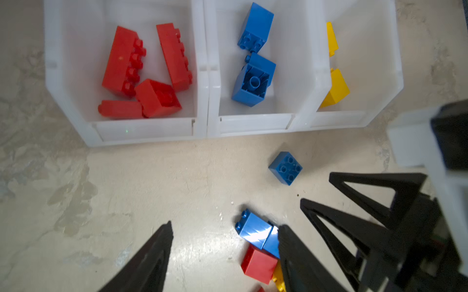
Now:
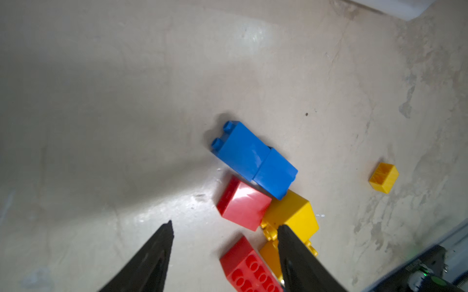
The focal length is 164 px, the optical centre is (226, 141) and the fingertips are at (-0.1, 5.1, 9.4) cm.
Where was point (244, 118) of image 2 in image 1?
[255, 205]
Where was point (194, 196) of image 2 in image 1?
[226, 259]
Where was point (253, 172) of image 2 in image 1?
[263, 242]
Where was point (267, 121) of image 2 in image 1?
[270, 204]
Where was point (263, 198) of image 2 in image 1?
[271, 260]
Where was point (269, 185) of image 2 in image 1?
[274, 250]
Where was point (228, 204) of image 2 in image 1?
[248, 264]
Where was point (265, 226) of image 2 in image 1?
[275, 279]
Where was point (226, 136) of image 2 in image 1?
[244, 220]
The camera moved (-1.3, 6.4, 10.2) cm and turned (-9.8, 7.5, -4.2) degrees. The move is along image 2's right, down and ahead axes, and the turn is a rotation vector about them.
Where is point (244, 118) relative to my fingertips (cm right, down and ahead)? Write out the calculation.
In image 1: (255, 205)
Lens distortion: small, but non-square pixels can throw off triangulation
Estimated depth ≈ 14.6 cm
Right of the camera = (x − centre x) × depth / focal length = (244 − 226) × 14.6 / 164 = 1.6 cm
Down from the camera = (y − centre y) × depth / focal length = (118 − 141) × 14.6 / 164 = -2.0 cm
Offset = (right, down, depth) − fingertips = (1.6, -2.0, 14.6) − (-0.1, 5.1, 9.4) = (1.7, -7.1, 5.2) cm
Would the fingertips close on that exact spot? no
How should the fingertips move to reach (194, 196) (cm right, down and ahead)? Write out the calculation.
In image 1: (226, 259)
Lens distortion: small, but non-square pixels can throw off triangulation
Estimated depth ≈ 13.9 cm
Right of the camera ≈ -2.7 cm
Down from the camera ≈ 4.3 cm
Offset = (right, down, depth) − fingertips = (-2.7, 4.3, 13.9) − (-0.1, 5.1, 9.4) = (-2.6, -0.8, 4.5) cm
Would the fingertips close on that exact spot? no
